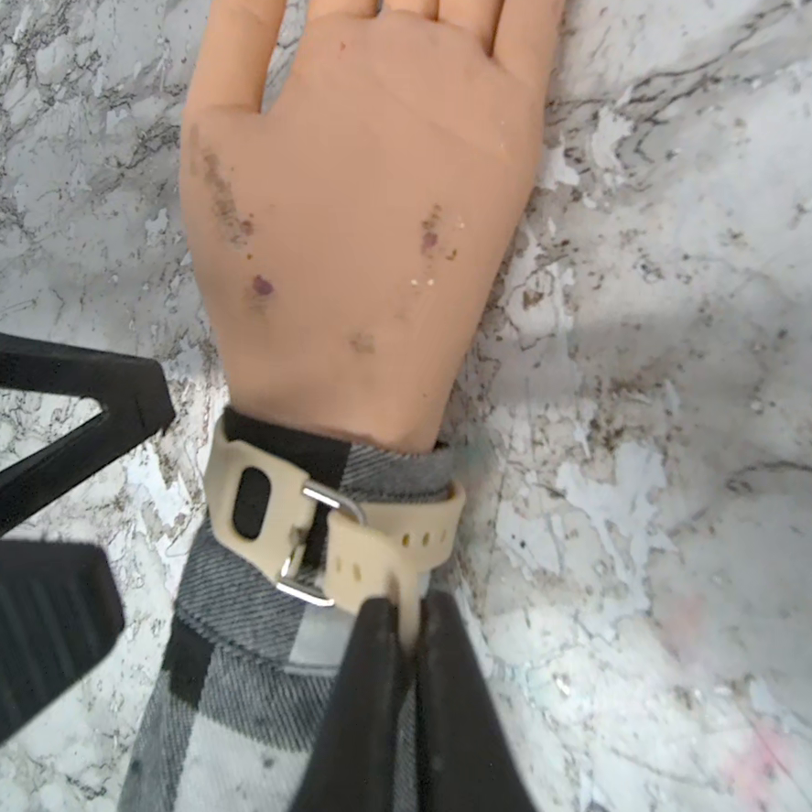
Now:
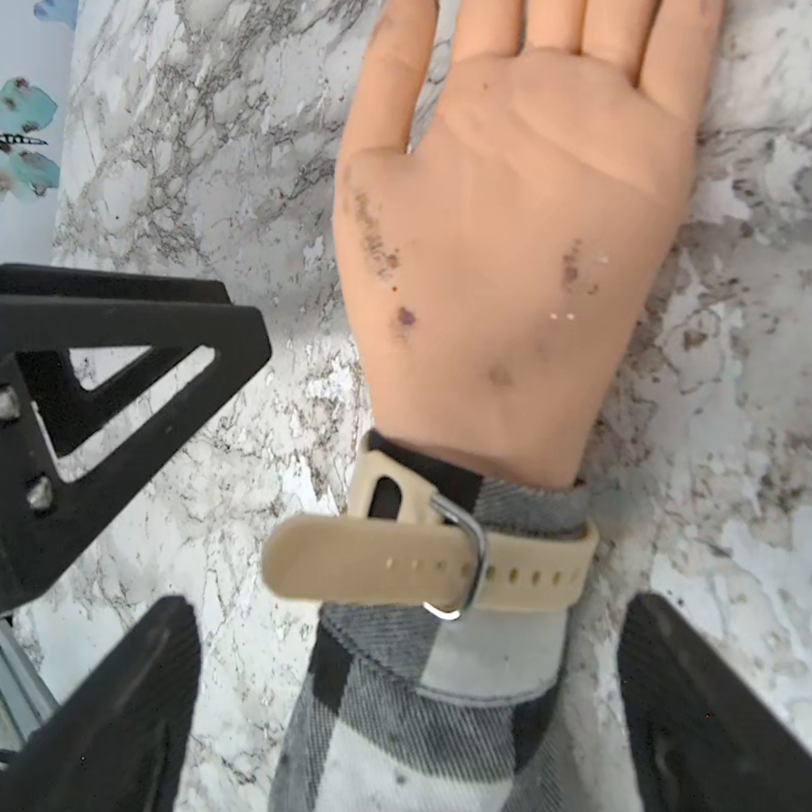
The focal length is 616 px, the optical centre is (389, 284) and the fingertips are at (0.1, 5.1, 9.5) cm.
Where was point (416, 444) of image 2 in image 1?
[278, 419]
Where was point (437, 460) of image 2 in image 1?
[300, 434]
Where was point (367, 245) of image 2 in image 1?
[218, 210]
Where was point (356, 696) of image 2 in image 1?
[218, 686]
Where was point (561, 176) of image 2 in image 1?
[420, 140]
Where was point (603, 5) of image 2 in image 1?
out of view
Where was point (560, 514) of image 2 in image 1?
[425, 475]
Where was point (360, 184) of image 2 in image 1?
[209, 144]
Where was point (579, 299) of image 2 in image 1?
[438, 265]
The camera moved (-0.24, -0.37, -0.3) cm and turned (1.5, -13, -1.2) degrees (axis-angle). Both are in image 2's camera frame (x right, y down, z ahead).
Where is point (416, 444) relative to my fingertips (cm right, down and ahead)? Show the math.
Same point in image 1: (278, 419)
Lens distortion: small, but non-square pixels can throw off triangulation
Depth ≈ 13.9 cm
Right of the camera ≈ 0.6 cm
Down from the camera ≈ 3.4 cm
Offset = (right, down, depth) − fingertips = (0.6, 3.4, 13.9) − (0.1, 5.1, 9.5) = (0.5, -1.7, 4.4) cm
Between the fingers? no
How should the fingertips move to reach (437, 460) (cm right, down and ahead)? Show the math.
Same point in image 1: (300, 434)
Lens distortion: small, but non-square pixels can throw off triangulation
Depth ≈ 13.4 cm
Right of the camera ≈ 1.0 cm
Down from the camera ≈ 3.6 cm
Offset = (right, down, depth) − fingertips = (1.0, 3.6, 13.4) − (0.1, 5.1, 9.5) = (0.9, -1.5, 3.9) cm
Between the fingers? no
